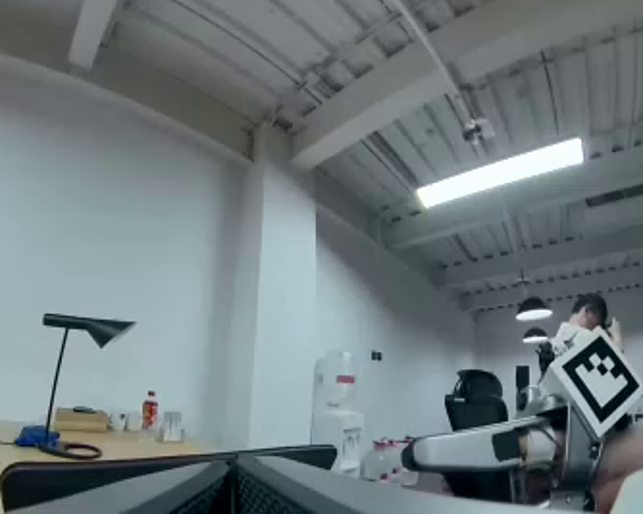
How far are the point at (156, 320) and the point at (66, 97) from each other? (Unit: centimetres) 146.4
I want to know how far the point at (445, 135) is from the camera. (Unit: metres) 2.558
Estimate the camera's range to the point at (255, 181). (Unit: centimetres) 205.7
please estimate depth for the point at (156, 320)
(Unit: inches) 52.6
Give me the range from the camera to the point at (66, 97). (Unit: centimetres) 119.7
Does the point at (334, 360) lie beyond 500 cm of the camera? no
